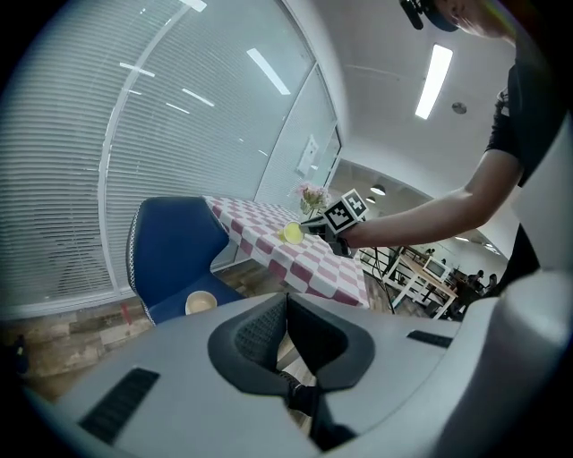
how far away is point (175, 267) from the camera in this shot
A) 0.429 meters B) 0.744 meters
A
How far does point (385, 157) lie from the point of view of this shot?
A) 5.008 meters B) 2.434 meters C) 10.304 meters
B
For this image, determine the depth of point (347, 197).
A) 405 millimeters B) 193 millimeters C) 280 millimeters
C
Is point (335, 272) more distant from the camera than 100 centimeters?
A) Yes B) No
B
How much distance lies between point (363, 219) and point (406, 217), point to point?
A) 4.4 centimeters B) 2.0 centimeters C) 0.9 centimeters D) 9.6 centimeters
D
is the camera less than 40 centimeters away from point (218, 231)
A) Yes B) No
B
